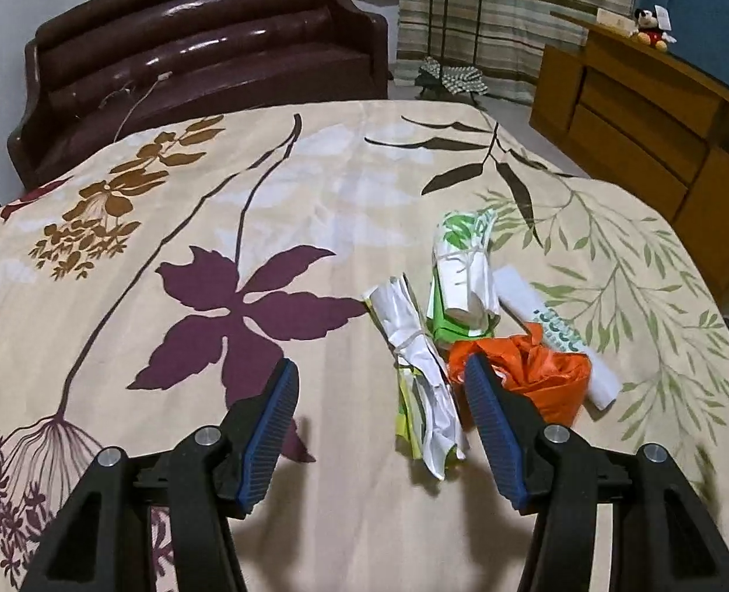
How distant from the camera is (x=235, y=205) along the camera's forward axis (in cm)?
23.5

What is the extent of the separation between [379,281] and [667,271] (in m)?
0.207

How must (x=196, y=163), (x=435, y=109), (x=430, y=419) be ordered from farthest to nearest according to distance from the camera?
(x=435, y=109) → (x=196, y=163) → (x=430, y=419)

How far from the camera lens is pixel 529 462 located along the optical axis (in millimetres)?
66

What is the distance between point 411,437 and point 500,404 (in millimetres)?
51

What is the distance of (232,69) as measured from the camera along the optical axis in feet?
4.486

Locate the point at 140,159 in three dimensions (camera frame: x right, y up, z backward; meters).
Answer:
(-0.257, 0.150, -0.328)

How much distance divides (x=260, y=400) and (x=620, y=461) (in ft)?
0.309

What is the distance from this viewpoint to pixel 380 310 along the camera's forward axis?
16.6 centimetres

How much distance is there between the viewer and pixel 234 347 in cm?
16.5

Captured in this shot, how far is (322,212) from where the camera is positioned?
0.227 metres

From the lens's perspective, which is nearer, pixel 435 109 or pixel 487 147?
pixel 487 147

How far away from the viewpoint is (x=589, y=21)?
121.3 cm

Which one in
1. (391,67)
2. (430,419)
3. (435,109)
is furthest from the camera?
(391,67)

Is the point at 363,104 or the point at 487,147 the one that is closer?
the point at 487,147

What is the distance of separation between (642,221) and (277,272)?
27.8cm

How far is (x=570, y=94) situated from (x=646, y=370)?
1659 mm

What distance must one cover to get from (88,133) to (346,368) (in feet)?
5.334

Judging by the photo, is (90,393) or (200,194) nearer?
(90,393)

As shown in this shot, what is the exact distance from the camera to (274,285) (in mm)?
189

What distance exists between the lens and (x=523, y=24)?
1.445 m

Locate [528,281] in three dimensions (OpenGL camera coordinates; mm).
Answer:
(93, 7, -187)

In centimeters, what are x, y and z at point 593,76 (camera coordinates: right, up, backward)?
(96.4, 92.1, -106.5)
